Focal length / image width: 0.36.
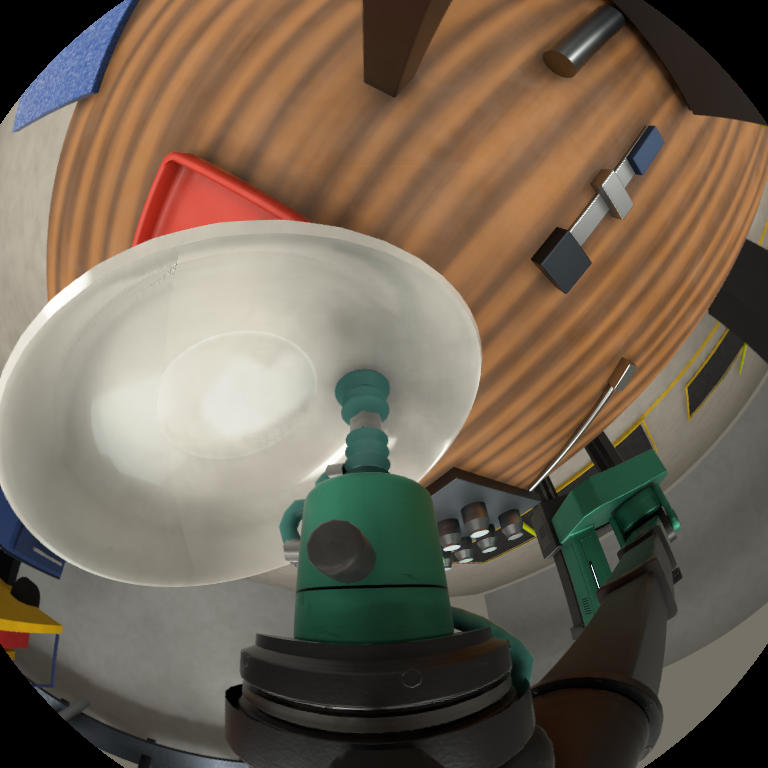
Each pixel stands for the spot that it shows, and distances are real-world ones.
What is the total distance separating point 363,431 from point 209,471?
82mm

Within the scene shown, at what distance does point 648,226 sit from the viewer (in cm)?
19.8

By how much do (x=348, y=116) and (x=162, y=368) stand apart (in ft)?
0.776

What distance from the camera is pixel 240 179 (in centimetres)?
17.2

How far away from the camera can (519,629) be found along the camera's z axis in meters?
5.716

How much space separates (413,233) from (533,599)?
33.389 ft

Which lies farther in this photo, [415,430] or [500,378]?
[500,378]

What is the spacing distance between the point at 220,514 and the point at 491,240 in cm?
30.1

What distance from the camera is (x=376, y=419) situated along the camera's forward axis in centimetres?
10.5

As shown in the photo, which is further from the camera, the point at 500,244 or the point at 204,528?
the point at 500,244

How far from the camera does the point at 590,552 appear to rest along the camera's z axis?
0.518m

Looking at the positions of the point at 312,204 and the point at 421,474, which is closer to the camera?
the point at 421,474

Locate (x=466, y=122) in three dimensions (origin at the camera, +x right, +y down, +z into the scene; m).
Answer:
(0.071, -0.226, 0.159)

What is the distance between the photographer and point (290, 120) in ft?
0.496

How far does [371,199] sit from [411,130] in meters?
0.075

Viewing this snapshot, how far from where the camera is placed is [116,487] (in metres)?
0.068

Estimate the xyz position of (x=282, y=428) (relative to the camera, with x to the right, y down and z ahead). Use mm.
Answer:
(-49, 21, 127)

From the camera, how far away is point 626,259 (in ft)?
0.757

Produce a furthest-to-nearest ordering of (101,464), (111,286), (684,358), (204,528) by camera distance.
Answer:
1. (684,358)
2. (204,528)
3. (101,464)
4. (111,286)

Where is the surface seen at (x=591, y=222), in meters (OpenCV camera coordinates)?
(0.222, -0.173, 0.205)

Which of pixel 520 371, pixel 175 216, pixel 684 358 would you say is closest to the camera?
pixel 175 216

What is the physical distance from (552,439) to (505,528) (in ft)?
0.784

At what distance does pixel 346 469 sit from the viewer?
3.70 inches
